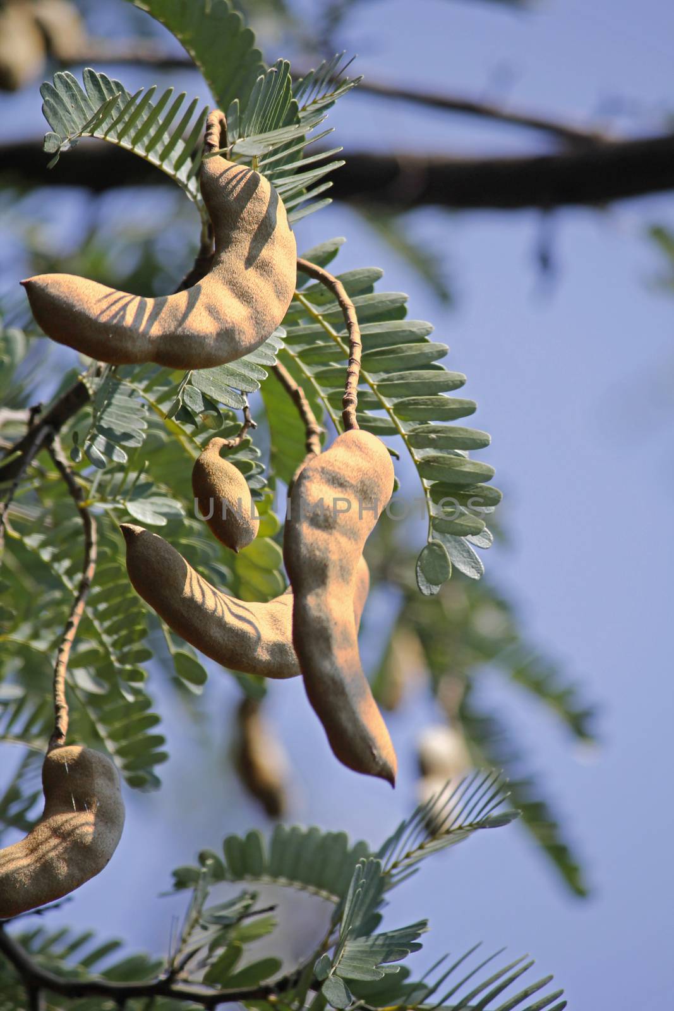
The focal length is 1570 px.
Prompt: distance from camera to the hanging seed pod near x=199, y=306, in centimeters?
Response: 48.5

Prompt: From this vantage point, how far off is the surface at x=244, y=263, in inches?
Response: 19.8

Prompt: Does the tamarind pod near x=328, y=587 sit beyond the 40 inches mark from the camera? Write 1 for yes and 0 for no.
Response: 0

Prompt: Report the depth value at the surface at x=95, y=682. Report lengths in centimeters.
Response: 68.5

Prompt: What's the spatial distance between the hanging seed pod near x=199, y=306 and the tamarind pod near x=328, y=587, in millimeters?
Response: 97

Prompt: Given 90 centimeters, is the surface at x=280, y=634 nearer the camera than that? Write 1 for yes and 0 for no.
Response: 1

